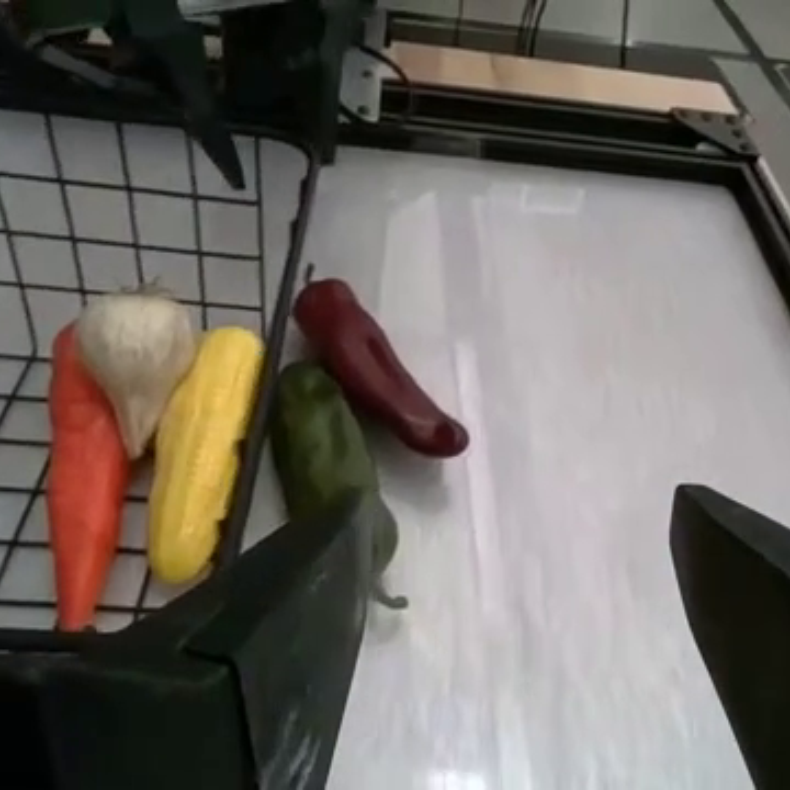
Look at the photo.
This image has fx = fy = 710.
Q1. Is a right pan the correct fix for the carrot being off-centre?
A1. No.

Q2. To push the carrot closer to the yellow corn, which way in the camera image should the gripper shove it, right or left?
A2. Right.

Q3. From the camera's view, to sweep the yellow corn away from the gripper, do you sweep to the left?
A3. Yes.

